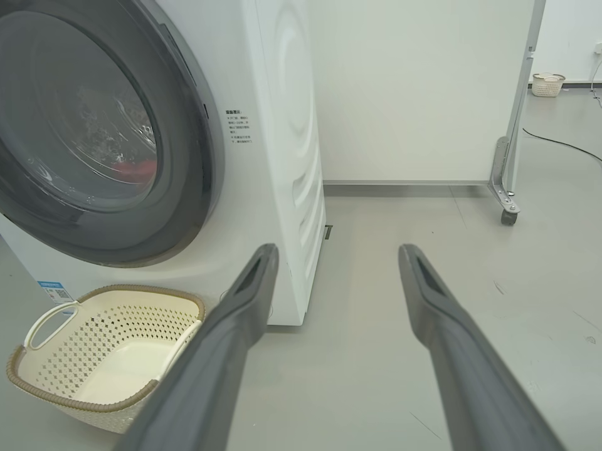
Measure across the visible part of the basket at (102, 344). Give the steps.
True size ≈ 24.4 cm
Opposite edges: (58, 407), (144, 286)
Size in the image = √((144 − 58)² + (407 − 286)²) = 148 px
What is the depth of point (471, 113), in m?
0.900
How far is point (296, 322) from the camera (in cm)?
64.0
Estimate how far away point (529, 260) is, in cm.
80.7
